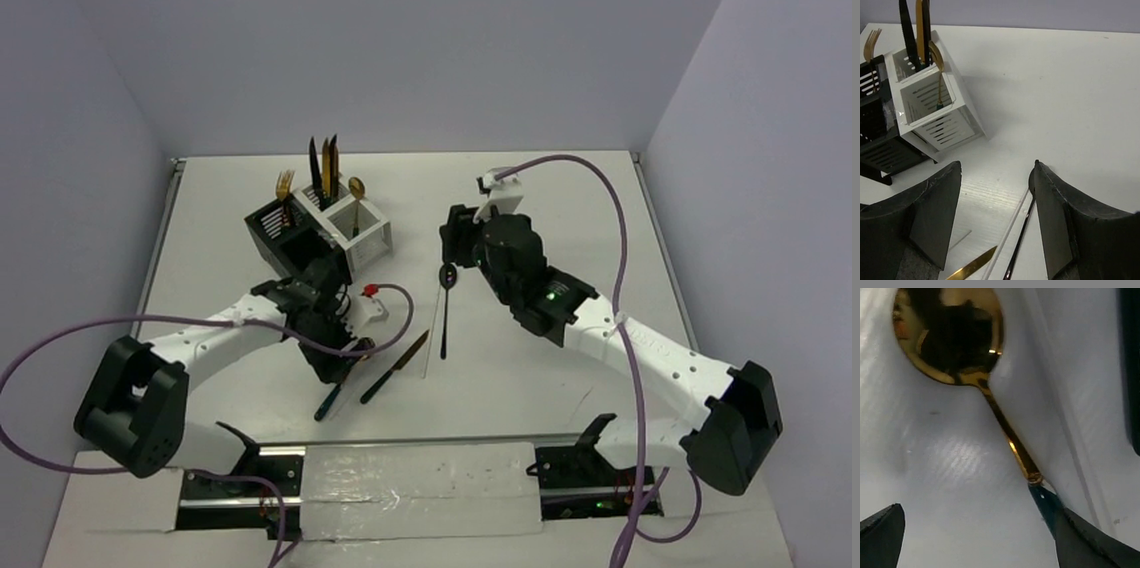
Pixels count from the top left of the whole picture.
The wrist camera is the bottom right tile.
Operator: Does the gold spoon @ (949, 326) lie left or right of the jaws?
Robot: Left
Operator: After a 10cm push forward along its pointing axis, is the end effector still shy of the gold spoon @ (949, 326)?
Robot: No
